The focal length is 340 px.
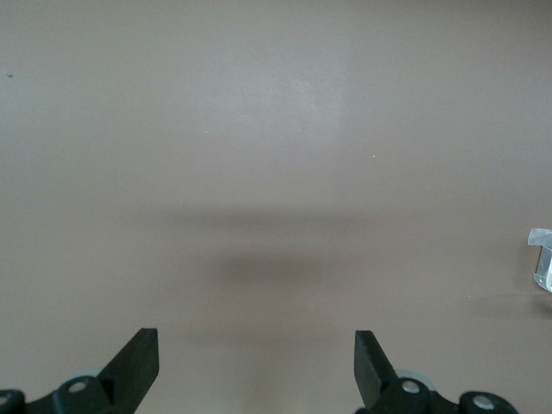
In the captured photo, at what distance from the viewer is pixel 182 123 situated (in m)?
0.528

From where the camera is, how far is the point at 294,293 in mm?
587

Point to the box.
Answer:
[542,260]

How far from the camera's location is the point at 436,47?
1.678 ft

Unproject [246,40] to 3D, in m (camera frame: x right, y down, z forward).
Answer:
(-0.049, -0.260, 0.506)

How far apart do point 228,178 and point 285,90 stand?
0.166 metres

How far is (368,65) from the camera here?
51.5 centimetres

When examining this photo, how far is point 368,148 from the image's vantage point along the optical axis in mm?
541

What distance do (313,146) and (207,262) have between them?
0.265 meters

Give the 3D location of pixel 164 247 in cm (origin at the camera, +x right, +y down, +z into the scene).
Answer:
(-19.5, 6.3, 56.8)

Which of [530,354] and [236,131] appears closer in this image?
[236,131]

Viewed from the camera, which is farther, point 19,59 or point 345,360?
point 345,360

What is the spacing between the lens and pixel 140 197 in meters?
0.550

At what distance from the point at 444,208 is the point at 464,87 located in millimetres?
195

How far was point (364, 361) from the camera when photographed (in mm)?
133

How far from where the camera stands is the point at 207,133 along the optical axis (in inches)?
20.94

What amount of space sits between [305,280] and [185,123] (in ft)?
1.081

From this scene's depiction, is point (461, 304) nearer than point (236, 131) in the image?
No
